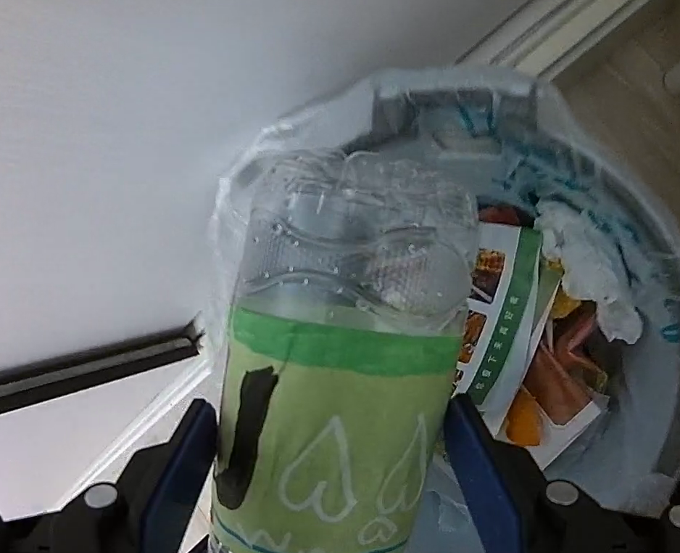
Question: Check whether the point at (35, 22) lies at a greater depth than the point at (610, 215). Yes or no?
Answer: no

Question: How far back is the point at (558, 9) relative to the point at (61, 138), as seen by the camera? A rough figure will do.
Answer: With the point at (61, 138) set to zero depth, the point at (558, 9) sits at 13 cm.

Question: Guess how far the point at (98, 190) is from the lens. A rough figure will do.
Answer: The camera is separated from the point at (98, 190) by 25 cm.

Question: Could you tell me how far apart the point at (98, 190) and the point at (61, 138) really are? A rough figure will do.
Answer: The distance separating the point at (98, 190) and the point at (61, 138) is roughly 6 cm.

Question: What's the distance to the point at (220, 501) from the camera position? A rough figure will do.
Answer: Along the camera's viewing axis, the point at (220, 501) is 10 cm out.

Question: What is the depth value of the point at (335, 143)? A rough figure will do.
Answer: From the viewpoint of this photo, the point at (335, 143) is 19 cm away.

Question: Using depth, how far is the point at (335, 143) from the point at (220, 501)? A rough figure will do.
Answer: Straight-line distance, the point at (335, 143) to the point at (220, 501): 15 cm.

